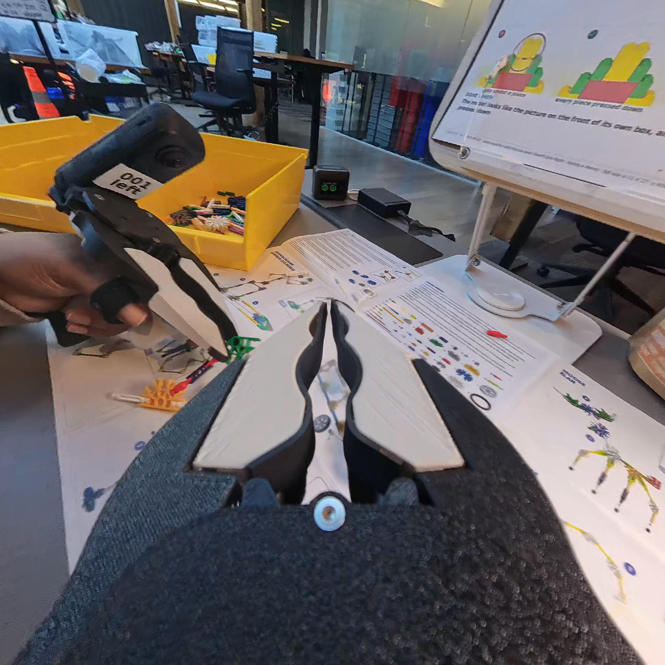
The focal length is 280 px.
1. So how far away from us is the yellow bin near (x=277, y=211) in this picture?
The camera is 16.9 in from the yellow bin near (x=277, y=211).
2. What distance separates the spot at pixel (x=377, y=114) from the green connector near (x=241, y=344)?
Around 229.7 in, point to point.
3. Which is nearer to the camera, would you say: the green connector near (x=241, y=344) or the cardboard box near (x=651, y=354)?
It looks like the green connector is nearer.
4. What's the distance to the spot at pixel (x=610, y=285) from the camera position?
Depth: 61.3 in.
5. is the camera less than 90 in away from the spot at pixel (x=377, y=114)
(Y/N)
N.
